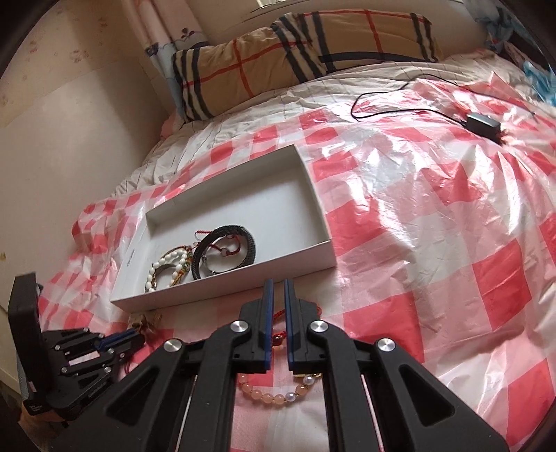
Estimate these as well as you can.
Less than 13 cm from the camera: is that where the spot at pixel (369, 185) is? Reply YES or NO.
NO
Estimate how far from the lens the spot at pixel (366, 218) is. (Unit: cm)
18.6 cm
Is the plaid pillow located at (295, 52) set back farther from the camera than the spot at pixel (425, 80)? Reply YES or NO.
YES
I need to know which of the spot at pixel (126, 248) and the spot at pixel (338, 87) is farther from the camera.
the spot at pixel (338, 87)
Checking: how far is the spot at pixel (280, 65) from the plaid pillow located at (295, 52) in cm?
8.5 cm
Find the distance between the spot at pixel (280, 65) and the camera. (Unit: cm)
63.1 cm
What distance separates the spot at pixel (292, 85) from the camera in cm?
68.0 cm
